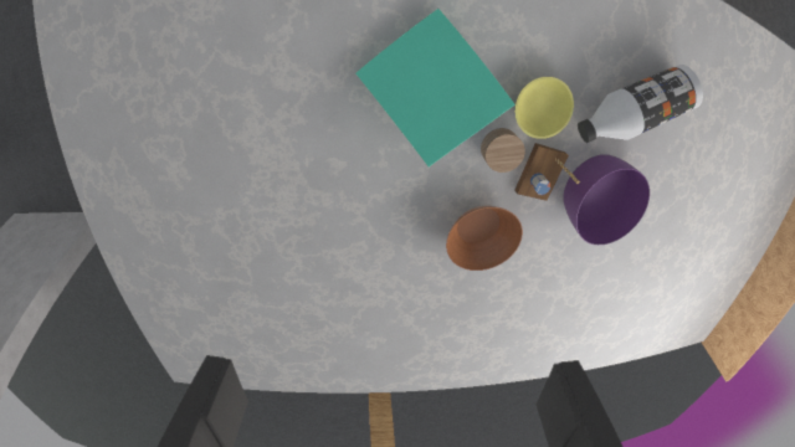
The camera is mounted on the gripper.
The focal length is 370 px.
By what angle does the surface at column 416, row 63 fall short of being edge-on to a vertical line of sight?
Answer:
66 degrees.
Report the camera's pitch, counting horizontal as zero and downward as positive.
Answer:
55 degrees.
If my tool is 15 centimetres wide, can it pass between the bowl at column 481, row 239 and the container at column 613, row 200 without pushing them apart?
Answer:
No.
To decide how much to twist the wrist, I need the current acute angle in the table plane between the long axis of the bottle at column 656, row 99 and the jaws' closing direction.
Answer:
27 degrees.
